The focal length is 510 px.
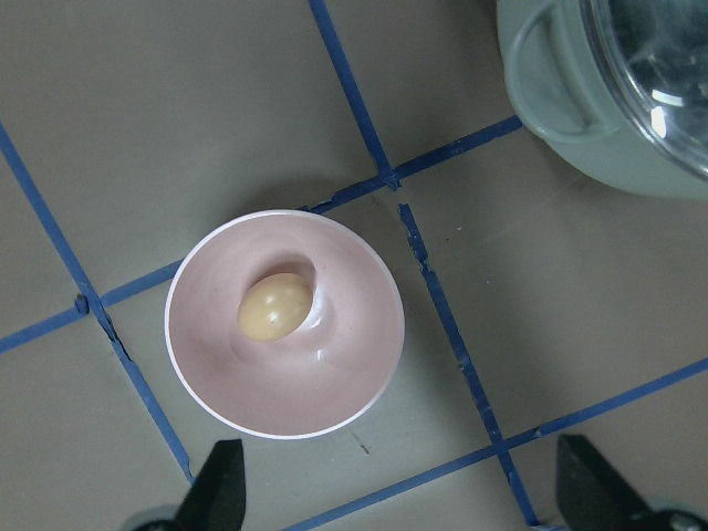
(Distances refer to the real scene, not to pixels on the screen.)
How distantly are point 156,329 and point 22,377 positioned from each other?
0.111 meters

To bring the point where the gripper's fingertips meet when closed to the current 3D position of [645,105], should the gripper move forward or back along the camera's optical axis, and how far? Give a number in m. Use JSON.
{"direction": "forward", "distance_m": 0.076}

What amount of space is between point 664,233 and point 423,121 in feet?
0.660

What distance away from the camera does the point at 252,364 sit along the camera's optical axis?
1.250 feet

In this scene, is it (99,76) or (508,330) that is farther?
(508,330)

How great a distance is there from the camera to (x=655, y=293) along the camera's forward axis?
0.394 meters

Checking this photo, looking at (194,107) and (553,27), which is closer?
(553,27)

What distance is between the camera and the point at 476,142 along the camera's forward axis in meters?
0.366

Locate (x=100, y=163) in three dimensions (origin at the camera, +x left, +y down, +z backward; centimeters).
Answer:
(18.1, -7.4, -36.2)

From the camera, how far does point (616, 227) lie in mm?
382

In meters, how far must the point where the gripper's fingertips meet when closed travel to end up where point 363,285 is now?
0.205

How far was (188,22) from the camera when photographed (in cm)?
34.4

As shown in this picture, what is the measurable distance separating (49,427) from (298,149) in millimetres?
293

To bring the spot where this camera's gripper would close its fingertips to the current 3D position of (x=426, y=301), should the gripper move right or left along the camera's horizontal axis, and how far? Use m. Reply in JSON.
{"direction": "right", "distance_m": 0.040}

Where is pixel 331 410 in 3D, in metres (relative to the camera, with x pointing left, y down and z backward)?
(0.018, 0.099, -0.353)

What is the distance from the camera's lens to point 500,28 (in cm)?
31.9

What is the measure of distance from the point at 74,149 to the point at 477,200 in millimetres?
288

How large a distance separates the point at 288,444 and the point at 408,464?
0.327ft

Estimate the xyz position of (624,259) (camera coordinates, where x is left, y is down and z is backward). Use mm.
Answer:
(-202, -6, -388)

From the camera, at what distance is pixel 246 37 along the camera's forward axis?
0.347 m

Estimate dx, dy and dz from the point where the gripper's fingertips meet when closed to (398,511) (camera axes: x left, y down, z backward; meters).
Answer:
(-0.023, 0.147, -0.268)

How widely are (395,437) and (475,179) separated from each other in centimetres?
21.2

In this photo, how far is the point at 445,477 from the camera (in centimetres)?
42.3

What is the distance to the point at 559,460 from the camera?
0.145 metres
